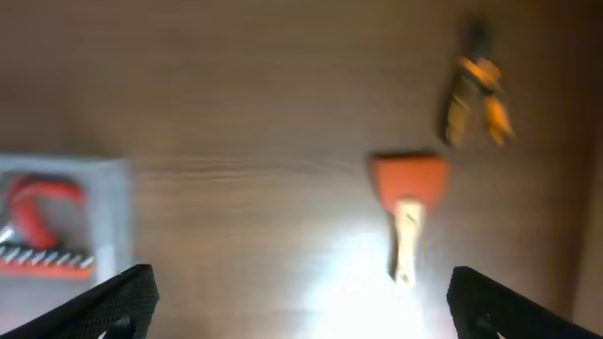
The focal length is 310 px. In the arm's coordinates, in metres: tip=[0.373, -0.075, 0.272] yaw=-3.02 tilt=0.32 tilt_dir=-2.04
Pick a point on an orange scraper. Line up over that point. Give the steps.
Orange scraper: pixel (409, 175)
Going straight down, the gripper lands at: (257, 158)
Error right in the picture ≈ 0.193 m
Error up in the picture ≈ -0.024 m
Picture right, in the arm's axes = (cos(yaw), sin(yaw)) = (cos(-3.02), sin(-3.02)) = (-0.993, -0.121)
Picture up, in the arm's axes = (-sin(yaw), cos(yaw)) = (0.121, -0.993)
Move = error right * picture right + error up * picture up = 0.193 * (-0.993, -0.121) + (-0.024) * (0.121, -0.993) = (-0.195, 0.000) m
Target = tip + move = (0.373, -0.075) + (-0.195, 0.000) = (0.178, -0.075) m
Distance to move = sqrt((-0.195)^2 + 0.000^2) = 0.195 m
Lined up before the move (within 0.02 m)? 0.195 >= 0.02, so no
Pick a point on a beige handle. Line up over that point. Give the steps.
Beige handle: pixel (409, 206)
Going straight down, the gripper lands at: (257, 158)
Error right in the picture ≈ 0.197 m
Error up in the picture ≈ -0.065 m
Picture right, in the arm's axes = (cos(yaw), sin(yaw)) = (cos(-3.02), sin(-3.02)) = (-0.993, -0.121)
Picture up, in the arm's axes = (-sin(yaw), cos(yaw)) = (0.121, -0.993)
Move = error right * picture right + error up * picture up = 0.197 * (-0.993, -0.121) + (-0.065) * (0.121, -0.993) = (-0.203, 0.041) m
Target = tip + move = (0.373, -0.075) + (-0.203, 0.041) = (0.170, -0.034) m
Distance to move = sqrt((-0.203)^2 + 0.041^2) = 0.207 m
Lined up before the move (within 0.02 m)? 0.207 >= 0.02, so no
